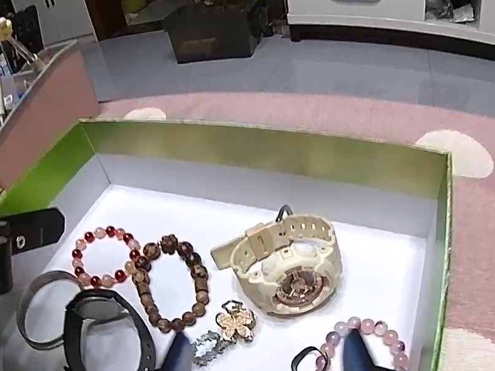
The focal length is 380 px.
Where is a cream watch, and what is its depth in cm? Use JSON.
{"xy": [288, 269], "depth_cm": 19.4}
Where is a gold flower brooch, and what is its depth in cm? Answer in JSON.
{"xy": [236, 322], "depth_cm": 20.7}
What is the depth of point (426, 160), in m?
0.197
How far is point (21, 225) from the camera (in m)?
0.147
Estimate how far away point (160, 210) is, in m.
0.293
